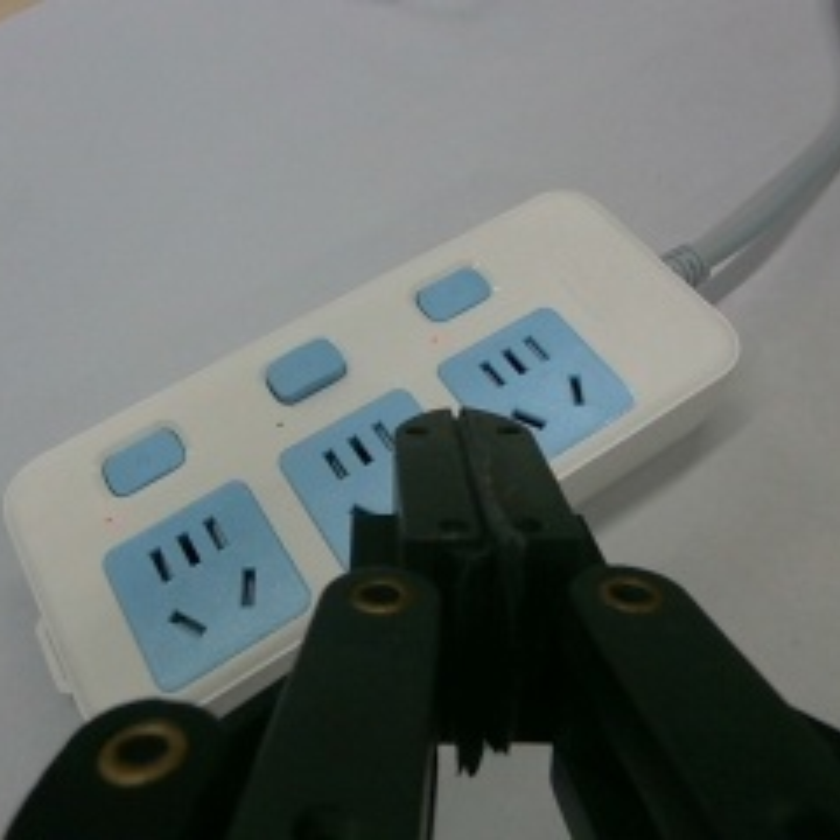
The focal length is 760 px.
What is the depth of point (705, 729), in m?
0.06
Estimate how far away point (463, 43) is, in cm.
28.8
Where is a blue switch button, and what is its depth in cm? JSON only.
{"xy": [309, 365], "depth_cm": 17.8}
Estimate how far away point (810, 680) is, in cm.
17.0
